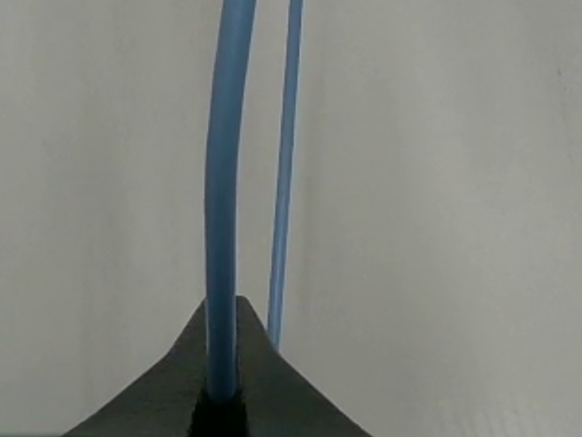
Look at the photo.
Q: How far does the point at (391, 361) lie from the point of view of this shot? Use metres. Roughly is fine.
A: 0.25 m
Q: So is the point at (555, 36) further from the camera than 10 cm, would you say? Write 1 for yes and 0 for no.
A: 1
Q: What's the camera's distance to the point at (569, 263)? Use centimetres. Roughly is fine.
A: 26 cm
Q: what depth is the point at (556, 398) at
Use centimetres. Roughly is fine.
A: 24 cm
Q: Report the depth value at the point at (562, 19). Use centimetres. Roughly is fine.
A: 30 cm
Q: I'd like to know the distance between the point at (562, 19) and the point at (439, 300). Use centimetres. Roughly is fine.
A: 13 cm
